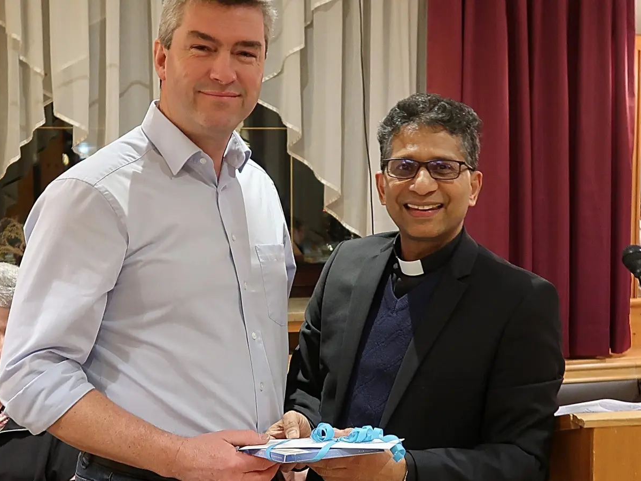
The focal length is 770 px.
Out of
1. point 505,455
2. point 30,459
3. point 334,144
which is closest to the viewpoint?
point 505,455

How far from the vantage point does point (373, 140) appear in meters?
3.03

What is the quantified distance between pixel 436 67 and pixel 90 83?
1311mm

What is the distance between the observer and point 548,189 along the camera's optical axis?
3063 mm

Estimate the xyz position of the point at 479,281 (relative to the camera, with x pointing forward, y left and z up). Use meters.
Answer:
(1.59, -0.33, -0.09)

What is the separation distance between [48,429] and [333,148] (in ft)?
6.57

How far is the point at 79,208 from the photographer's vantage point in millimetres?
1183

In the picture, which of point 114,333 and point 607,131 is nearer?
point 114,333

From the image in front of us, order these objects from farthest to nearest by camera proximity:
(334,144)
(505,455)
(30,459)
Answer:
(334,144), (30,459), (505,455)

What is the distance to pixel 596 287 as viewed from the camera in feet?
10.1

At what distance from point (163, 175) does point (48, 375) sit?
38 centimetres

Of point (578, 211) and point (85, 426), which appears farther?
point (578, 211)

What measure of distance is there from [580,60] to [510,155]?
0.46 metres

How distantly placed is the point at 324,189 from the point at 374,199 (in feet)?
0.73

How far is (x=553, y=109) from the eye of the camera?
3.03 m

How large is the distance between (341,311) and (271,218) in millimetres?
325

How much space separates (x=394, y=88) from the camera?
120 inches

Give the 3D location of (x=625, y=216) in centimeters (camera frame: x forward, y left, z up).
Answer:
(309, -123, 10)

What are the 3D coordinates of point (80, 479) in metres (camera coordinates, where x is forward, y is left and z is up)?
(1.32, 0.41, -0.41)

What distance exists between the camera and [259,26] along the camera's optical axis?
1.32m

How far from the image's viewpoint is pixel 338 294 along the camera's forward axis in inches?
69.4

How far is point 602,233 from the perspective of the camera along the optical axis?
10.0ft

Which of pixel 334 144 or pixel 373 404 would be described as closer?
pixel 373 404
